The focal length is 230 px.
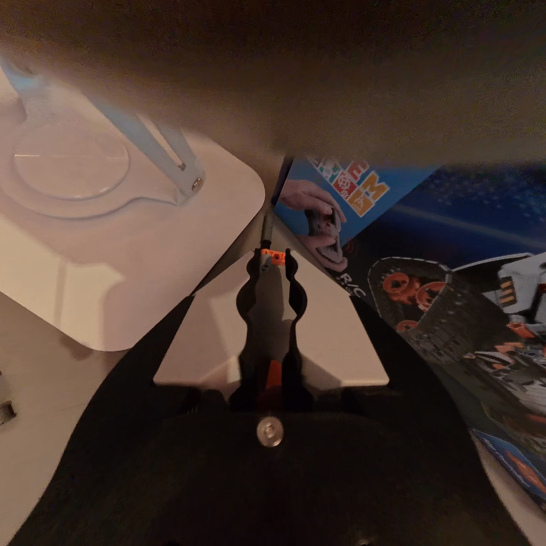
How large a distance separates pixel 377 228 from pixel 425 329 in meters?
0.07

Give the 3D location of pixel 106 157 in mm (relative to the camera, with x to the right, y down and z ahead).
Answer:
(-115, -80, 158)

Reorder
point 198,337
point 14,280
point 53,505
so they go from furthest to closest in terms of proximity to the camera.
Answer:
point 14,280 > point 198,337 > point 53,505

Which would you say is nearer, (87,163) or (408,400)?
(408,400)

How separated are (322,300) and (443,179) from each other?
0.06 m

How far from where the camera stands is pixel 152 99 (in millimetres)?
65

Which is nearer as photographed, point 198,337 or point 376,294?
point 198,337

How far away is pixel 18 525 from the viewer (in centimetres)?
10.3

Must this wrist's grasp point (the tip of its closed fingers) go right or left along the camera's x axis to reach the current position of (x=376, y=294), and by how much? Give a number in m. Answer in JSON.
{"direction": "right", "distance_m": 0.068}

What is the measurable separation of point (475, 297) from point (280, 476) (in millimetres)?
110

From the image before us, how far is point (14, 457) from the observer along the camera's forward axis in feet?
0.36

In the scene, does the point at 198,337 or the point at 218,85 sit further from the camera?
the point at 198,337

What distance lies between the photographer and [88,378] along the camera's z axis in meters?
0.13

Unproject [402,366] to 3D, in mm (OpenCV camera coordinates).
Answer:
(38, 28, 68)

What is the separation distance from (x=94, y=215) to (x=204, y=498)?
167 millimetres

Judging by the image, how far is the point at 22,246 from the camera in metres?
0.14

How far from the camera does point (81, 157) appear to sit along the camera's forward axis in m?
0.15

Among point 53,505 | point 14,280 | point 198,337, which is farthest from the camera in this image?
point 14,280

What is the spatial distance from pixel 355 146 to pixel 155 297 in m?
0.14

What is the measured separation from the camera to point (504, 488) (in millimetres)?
163

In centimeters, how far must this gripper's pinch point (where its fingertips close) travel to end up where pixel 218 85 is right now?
12.1

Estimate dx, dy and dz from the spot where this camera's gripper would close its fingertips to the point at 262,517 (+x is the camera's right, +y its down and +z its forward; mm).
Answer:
(-2, 56, -114)

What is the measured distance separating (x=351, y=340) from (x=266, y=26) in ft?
0.25

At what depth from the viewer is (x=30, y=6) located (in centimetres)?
3.2

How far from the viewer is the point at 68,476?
0.150 feet

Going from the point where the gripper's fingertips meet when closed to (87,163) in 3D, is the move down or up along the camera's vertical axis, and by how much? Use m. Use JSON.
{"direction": "up", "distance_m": 0.058}

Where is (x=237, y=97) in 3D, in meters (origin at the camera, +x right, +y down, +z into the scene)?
(-0.005, -0.025, 0.033)
